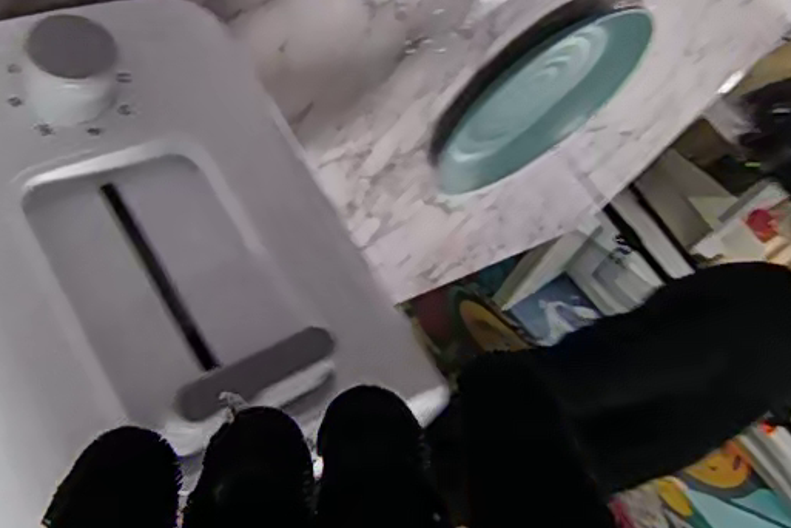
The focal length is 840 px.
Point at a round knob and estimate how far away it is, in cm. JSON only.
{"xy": [73, 47], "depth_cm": 22.4}
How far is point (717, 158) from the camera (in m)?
2.79
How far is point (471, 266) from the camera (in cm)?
92.6
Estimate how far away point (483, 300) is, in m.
1.35
